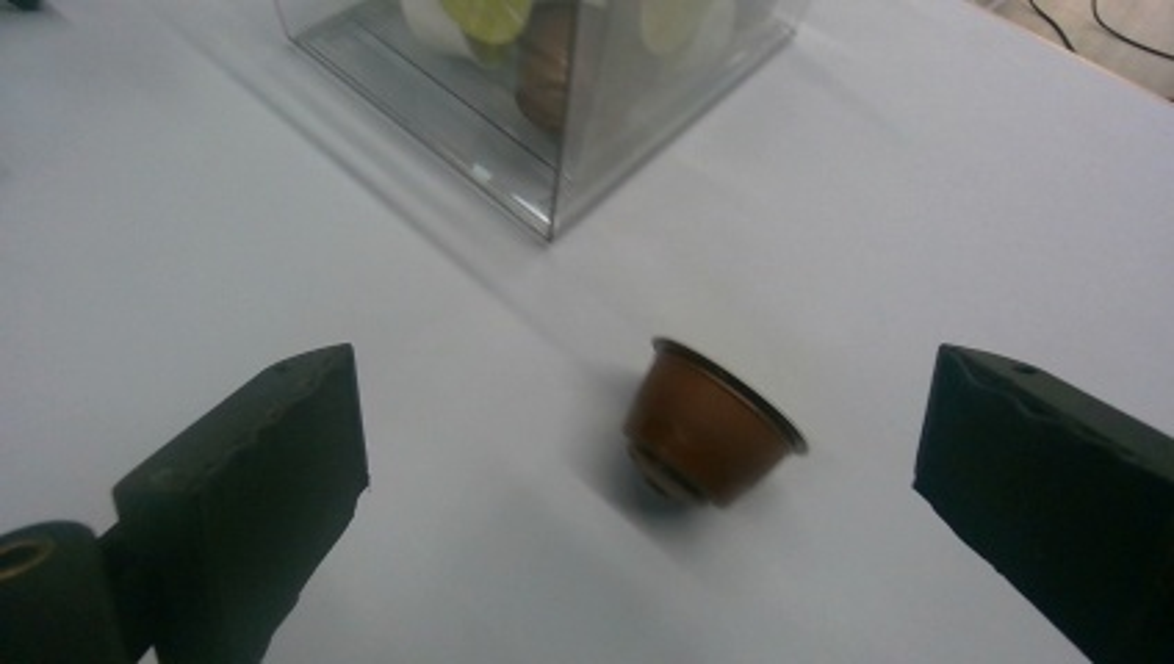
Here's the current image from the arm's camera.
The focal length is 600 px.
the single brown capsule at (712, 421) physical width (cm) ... 4.0
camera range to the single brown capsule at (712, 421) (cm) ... 15.5
